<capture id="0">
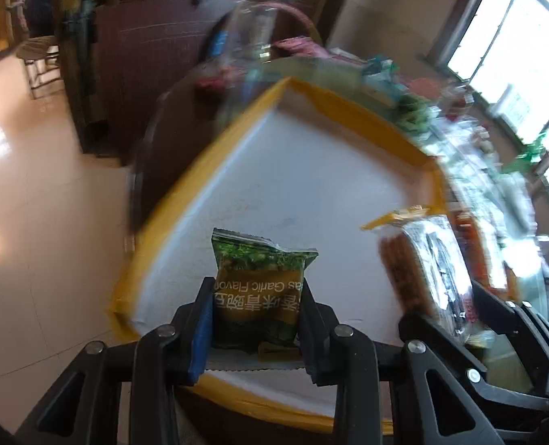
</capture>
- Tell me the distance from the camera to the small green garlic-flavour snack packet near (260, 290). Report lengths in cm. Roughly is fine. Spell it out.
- Ten centimetres.
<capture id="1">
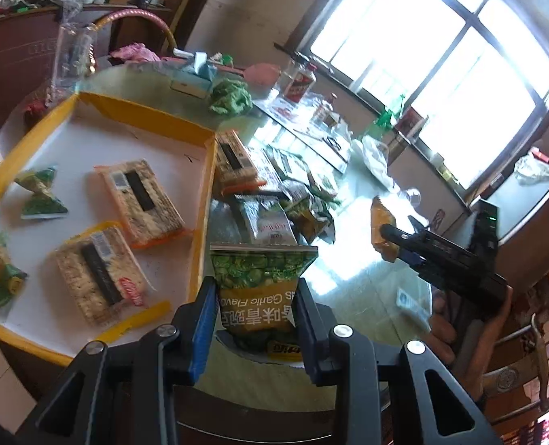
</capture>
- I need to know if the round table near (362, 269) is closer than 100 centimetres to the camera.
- Yes.
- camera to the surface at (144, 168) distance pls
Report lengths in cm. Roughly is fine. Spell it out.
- Twenty-five centimetres.
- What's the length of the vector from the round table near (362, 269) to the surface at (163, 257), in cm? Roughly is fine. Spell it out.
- Thirty-seven centimetres.
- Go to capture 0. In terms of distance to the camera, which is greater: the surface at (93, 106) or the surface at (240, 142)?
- The surface at (93, 106).
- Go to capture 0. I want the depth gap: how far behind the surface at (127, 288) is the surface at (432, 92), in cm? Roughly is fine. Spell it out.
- Fifty-four centimetres.
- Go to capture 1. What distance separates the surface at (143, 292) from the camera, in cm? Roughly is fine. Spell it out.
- Seventeen centimetres.
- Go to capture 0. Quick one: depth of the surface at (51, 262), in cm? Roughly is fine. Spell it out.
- Seventy-one centimetres.
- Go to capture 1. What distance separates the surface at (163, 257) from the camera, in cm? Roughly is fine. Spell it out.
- Twenty-two centimetres.
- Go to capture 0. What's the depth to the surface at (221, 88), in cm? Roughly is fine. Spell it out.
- Thirty-one centimetres.
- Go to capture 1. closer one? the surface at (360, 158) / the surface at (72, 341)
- The surface at (72, 341).
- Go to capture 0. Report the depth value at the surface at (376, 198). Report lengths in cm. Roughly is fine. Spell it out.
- Twenty-four centimetres.
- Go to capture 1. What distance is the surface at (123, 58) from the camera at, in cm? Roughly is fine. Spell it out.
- Forty-seven centimetres.
